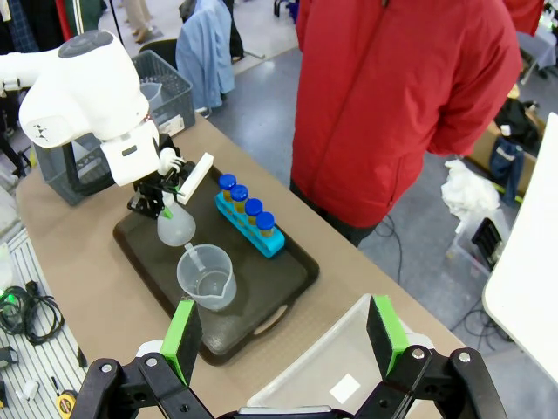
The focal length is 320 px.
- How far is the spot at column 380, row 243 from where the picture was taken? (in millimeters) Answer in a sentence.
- Its depth is about 1646mm.
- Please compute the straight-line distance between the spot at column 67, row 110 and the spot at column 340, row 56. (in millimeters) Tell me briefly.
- About 412mm.
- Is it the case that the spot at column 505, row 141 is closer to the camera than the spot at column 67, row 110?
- nope
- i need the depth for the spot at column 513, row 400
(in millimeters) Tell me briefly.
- About 1169mm from the camera.
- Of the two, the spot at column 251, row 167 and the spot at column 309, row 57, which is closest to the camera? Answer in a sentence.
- The closer one is the spot at column 309, row 57.
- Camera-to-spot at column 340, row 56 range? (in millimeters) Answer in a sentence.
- It's about 470mm away.
